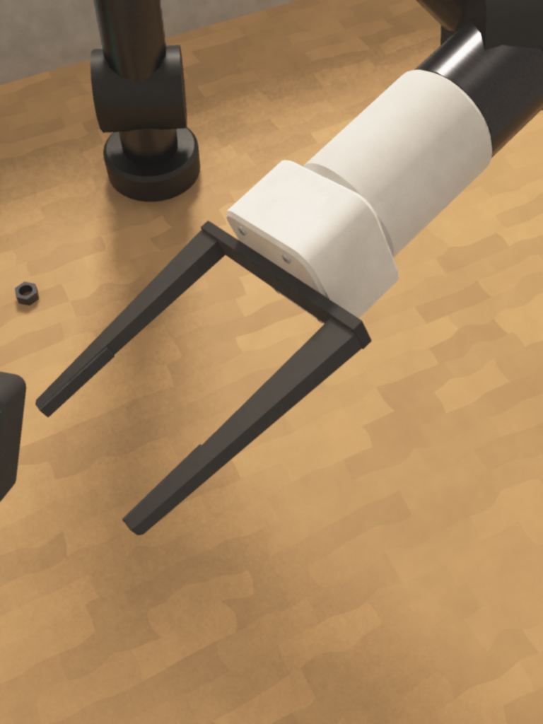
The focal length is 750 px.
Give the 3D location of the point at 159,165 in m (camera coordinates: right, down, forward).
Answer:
(-0.114, -0.200, 0.761)

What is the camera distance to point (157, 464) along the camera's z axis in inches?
24.34

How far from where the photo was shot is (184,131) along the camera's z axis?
2.588 feet

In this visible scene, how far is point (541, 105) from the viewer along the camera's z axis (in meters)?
0.369

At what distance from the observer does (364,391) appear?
2.156 feet

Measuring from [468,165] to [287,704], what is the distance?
0.379 m

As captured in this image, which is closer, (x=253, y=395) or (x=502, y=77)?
(x=253, y=395)

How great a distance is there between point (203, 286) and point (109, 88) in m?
0.198

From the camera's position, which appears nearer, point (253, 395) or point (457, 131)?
point (253, 395)

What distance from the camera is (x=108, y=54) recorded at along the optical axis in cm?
67.1

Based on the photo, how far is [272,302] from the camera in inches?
27.97

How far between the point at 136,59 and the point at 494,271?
389mm

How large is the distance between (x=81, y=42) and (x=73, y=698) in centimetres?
84.1

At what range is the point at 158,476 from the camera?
0.612 metres

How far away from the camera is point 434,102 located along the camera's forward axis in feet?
1.113

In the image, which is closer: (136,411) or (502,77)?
(502,77)

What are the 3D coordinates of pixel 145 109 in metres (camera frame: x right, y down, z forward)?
(-0.117, -0.234, 0.696)
